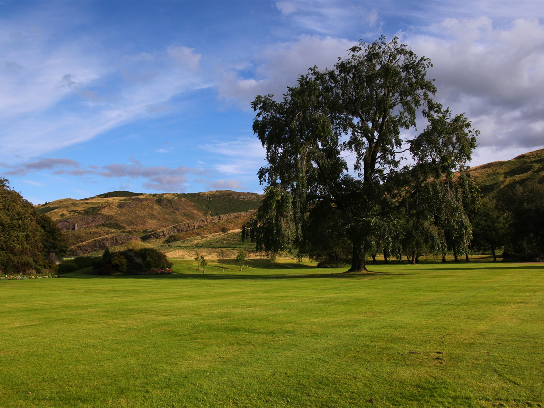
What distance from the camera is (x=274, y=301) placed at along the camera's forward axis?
12.5 metres

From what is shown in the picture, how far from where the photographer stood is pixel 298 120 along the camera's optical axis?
90.2 feet

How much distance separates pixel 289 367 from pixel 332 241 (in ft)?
74.0

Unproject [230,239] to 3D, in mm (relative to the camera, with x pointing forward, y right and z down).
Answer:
(78312, -8335, 7100)

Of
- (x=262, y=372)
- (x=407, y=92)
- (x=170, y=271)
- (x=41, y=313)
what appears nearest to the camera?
(x=262, y=372)

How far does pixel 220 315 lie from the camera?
962 cm

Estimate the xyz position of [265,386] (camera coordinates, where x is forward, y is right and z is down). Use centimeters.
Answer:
(470, -8, 221)

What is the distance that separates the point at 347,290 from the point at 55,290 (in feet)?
43.5

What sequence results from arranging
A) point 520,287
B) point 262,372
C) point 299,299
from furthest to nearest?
point 520,287, point 299,299, point 262,372

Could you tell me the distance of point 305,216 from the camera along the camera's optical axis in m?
35.8

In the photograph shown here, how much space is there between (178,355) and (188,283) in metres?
16.8

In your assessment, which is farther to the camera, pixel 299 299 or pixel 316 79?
pixel 316 79

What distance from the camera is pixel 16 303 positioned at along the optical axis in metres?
12.4

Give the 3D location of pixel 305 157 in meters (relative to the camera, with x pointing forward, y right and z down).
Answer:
(26.64, 2.30, -3.19)

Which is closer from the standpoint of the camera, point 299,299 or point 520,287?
point 299,299

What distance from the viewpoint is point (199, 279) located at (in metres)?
26.7

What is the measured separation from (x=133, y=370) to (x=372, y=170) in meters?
26.9

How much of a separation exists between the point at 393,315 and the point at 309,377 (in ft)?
16.4

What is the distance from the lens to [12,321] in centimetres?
881

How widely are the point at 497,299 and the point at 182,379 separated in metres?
11.1

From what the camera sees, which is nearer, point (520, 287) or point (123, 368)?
point (123, 368)

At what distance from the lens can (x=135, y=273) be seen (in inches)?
1521

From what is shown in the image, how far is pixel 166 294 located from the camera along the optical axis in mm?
14992
